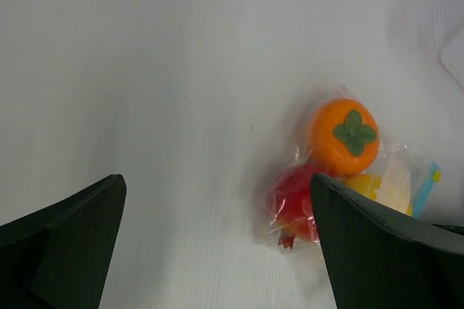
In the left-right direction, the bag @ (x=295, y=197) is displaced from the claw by 0.081 m right.
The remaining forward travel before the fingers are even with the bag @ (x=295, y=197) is 0.087 m.
